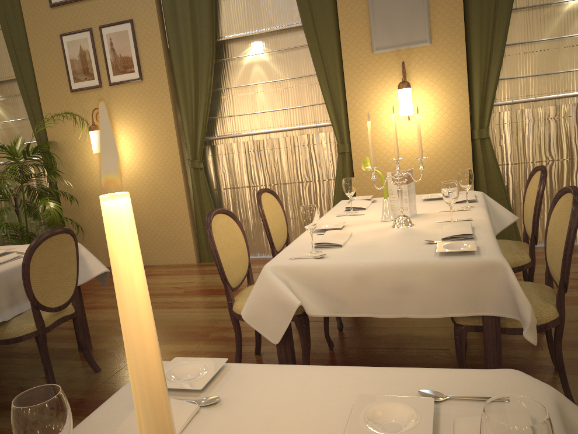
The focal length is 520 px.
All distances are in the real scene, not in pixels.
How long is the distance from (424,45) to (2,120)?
5.07m

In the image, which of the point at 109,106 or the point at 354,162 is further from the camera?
the point at 109,106

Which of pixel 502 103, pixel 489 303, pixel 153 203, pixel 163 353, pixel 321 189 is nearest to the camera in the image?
pixel 489 303

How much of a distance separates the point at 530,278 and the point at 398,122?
2.17m

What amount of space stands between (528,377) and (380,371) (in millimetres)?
326

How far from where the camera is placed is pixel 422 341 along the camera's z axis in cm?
310

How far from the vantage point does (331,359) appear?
301cm

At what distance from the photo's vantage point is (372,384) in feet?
3.90

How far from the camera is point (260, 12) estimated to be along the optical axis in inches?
200

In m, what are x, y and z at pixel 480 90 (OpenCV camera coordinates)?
(1.68, -1.10, 4.53)

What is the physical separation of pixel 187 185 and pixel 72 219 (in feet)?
5.12

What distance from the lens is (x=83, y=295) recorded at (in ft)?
16.3

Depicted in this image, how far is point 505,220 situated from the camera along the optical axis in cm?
347

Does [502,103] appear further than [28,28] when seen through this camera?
No

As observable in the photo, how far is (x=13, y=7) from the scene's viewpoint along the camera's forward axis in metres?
5.78

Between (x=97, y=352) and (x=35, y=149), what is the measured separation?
2.63 meters

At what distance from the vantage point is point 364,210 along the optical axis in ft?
11.2

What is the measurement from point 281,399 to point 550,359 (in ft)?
6.87

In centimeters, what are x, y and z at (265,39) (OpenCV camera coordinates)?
(-24, -179, 522)

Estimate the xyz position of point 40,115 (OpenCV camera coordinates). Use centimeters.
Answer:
(-285, -116, 595)

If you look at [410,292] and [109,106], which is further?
[109,106]

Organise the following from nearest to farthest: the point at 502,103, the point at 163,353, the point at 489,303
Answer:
the point at 489,303
the point at 163,353
the point at 502,103

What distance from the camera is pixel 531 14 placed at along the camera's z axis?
177 inches
